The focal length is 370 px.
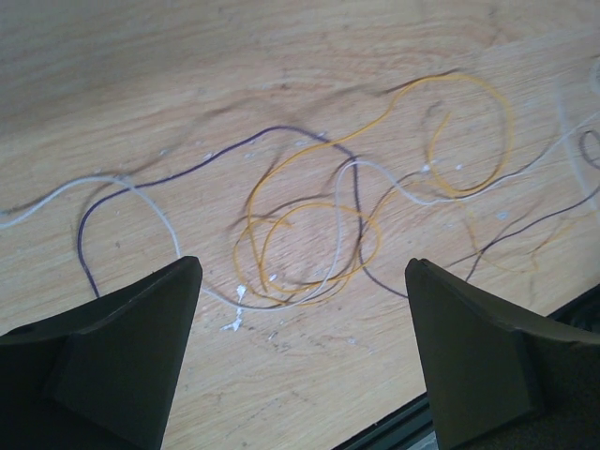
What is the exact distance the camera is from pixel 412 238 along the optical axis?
325 mm

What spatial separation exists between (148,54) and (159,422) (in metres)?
0.186

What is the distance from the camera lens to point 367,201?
293 millimetres

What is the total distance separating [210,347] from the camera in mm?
274

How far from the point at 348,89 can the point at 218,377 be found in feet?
0.777

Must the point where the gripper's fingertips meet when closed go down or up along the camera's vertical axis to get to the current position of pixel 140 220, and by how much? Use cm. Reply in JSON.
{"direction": "up", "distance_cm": 2.1}

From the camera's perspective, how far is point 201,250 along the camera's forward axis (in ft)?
0.818

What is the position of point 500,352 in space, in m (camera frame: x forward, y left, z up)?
(0.078, -0.043, -0.027)

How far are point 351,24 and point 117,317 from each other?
237 mm

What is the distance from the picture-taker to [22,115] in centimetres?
18.9

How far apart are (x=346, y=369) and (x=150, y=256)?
20.7 cm

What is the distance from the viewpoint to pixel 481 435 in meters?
0.087

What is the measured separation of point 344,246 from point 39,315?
0.694 feet

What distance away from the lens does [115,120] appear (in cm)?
20.7

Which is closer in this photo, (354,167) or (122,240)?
(122,240)

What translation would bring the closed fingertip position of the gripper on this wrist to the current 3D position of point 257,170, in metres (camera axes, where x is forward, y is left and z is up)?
(0.099, 0.023, 0.056)

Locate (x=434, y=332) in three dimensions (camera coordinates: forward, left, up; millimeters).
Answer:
(116, -43, -34)

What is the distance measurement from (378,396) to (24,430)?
1.172ft

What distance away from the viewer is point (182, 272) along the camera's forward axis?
0.130 metres

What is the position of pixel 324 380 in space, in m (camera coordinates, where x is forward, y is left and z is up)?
(0.332, -0.022, -0.140)

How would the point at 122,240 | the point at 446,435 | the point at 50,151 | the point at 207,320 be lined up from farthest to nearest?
the point at 207,320
the point at 122,240
the point at 50,151
the point at 446,435

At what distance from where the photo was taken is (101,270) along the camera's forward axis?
22.7 centimetres

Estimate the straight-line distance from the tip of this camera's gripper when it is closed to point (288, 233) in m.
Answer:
0.124

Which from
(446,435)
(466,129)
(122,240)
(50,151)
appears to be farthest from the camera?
(466,129)

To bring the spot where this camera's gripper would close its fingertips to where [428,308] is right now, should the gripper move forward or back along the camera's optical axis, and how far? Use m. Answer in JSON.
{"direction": "back", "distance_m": 0.028}

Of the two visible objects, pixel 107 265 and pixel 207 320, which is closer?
pixel 107 265

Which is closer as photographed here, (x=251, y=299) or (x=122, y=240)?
(x=122, y=240)
